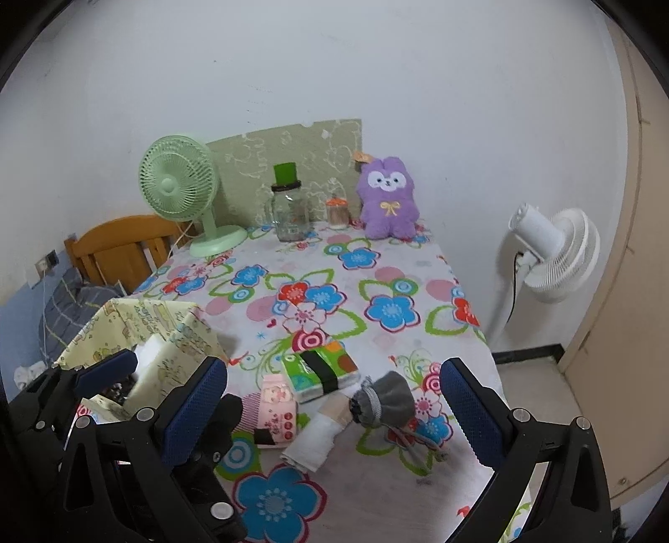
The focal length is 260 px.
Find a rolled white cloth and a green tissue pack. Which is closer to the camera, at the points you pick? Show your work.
Rolled white cloth: at (316, 439), depth ≈ 20.6 cm
Green tissue pack: at (320, 370), depth ≈ 26.0 cm
Compare the depths: 20.6 < 26.0
Answer: rolled white cloth
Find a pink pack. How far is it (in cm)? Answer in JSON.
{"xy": [278, 405], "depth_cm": 24.4}
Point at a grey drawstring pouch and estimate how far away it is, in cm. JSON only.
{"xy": [387, 399], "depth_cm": 21.5}
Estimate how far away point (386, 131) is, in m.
0.570
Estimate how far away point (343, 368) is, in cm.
26.4
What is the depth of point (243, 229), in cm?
68.5
